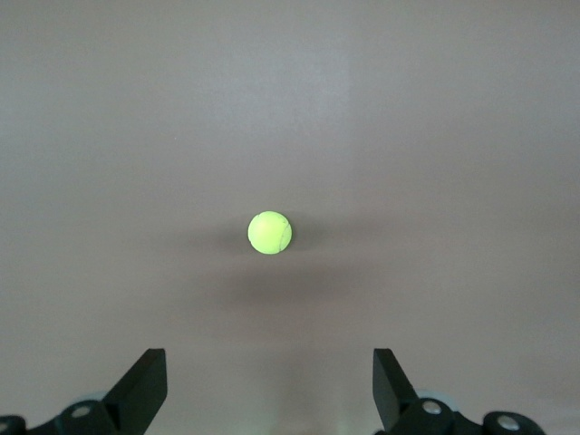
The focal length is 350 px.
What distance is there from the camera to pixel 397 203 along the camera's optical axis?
567mm

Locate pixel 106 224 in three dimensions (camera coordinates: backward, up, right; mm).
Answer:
(-567, -5, -303)

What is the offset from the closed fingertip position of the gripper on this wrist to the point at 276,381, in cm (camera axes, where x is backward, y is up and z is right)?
(-45.8, -22.3, -1.8)

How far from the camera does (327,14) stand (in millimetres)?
510

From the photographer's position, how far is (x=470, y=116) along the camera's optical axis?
541 millimetres

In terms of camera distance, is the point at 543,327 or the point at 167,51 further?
the point at 543,327

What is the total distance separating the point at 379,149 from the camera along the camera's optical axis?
551mm

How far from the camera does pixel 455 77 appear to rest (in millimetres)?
529

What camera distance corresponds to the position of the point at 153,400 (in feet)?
0.454

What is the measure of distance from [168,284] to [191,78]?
33.1 centimetres

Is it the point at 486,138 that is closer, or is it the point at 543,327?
the point at 486,138

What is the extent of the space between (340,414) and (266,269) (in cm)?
30.7

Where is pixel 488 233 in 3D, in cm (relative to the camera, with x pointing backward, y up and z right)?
(-57.7, -2.0, 32.4)

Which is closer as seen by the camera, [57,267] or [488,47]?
[488,47]

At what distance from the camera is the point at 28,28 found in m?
0.510

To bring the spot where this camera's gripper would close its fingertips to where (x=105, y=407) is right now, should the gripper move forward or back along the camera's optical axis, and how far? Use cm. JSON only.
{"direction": "back", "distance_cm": 5.2}

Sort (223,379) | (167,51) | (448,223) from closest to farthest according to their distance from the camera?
(167,51), (448,223), (223,379)

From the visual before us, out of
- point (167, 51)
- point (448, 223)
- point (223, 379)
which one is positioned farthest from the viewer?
point (223, 379)

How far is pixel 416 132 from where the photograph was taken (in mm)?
546

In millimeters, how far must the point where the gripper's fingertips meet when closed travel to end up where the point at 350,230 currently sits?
427

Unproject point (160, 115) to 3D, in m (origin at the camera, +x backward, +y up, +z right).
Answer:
(-0.537, 0.163, -0.203)

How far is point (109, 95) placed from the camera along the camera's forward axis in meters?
0.529

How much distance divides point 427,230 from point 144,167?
1.531 feet

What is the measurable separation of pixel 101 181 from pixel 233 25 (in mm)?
314

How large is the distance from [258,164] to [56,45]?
343mm

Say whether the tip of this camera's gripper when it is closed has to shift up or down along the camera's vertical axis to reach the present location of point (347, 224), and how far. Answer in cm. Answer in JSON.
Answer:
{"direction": "up", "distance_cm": 5.8}

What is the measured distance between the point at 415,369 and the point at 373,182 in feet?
1.124
